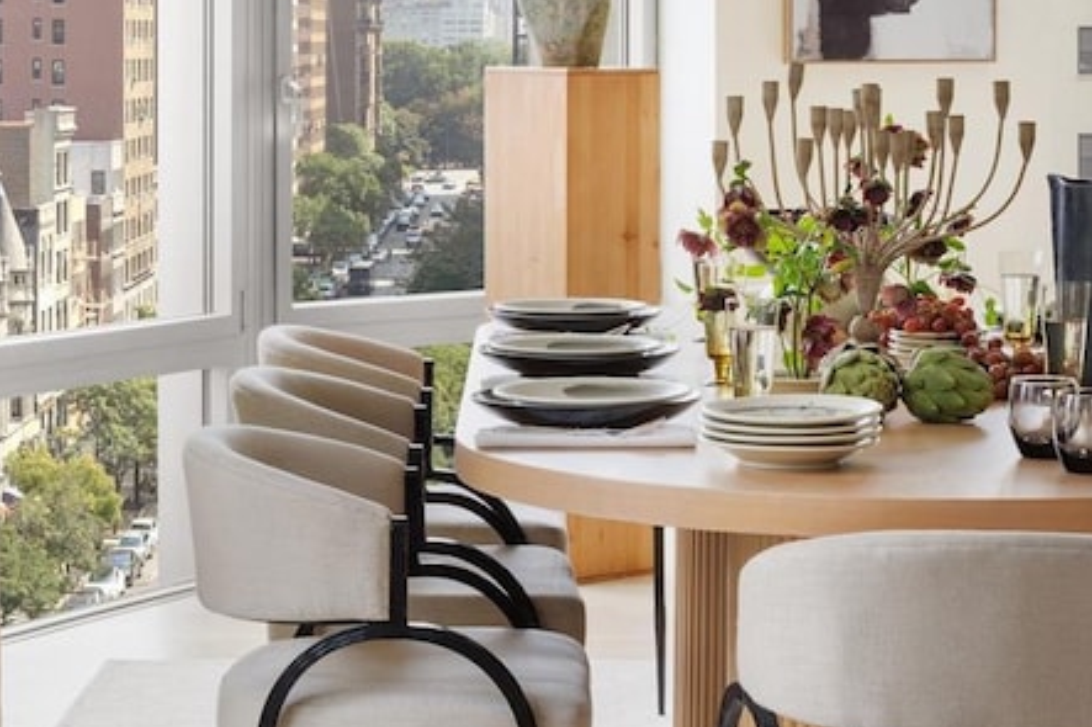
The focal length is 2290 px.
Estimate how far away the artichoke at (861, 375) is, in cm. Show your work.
Edge pixels: (825, 361), (902, 389)
Actual size ≈ 12.1 cm
Size in pixels = √((902 − 825)² + (389 − 361)²) = 82 px
Distance from the camera = focal length × actual size ÷ size in pixels = 2290 × 12.1 ÷ 82 = 337.9 cm
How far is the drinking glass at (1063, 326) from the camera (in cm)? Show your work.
Edge pixels: (1069, 282), (1061, 378)
Actual size ≈ 14.0 cm
Size in pixels = √((1069 − 1061)² + (378 − 282)²) = 96 px
Distance from the camera = focal length × actual size ÷ size in pixels = 2290 × 14.0 ÷ 96 = 334.0 cm
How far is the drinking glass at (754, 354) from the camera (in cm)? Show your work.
Edge pixels: (753, 320), (755, 396)
Actual size ≈ 11.1 cm
Size in pixels = √((755 − 753)² + (396 − 320)²) = 76 px
Distance from the camera = focal length × actual size ÷ size in pixels = 2290 × 11.1 ÷ 76 = 334.5 cm
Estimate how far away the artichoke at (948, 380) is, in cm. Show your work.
Edge pixels: (901, 385), (993, 385)
Actual size ≈ 13.7 cm
Size in pixels = 993 − 901 = 92 px
Distance from the camera = focal length × actual size ÷ size in pixels = 2290 × 13.7 ÷ 92 = 341.0 cm
